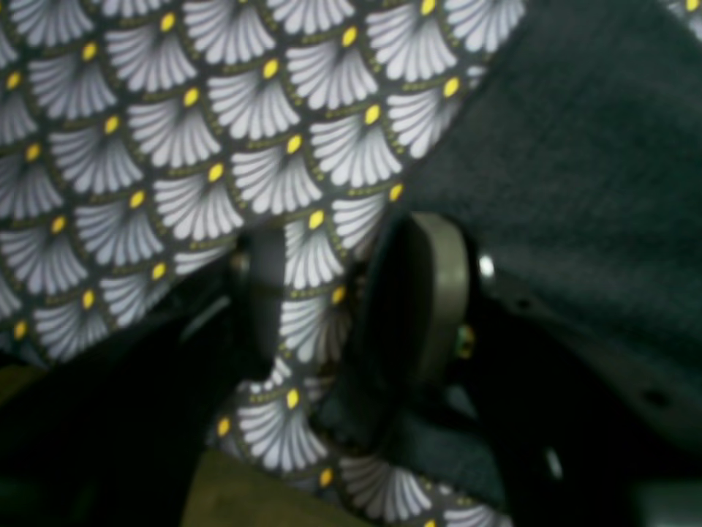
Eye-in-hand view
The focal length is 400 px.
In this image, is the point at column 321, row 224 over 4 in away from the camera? yes
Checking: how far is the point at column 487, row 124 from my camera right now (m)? ~0.132 m
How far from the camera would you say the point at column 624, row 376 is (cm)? ~6.0 cm
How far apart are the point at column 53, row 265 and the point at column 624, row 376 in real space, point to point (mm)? ~164 mm
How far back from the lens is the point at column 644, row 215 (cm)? ~12.2 cm
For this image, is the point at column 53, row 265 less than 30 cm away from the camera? yes
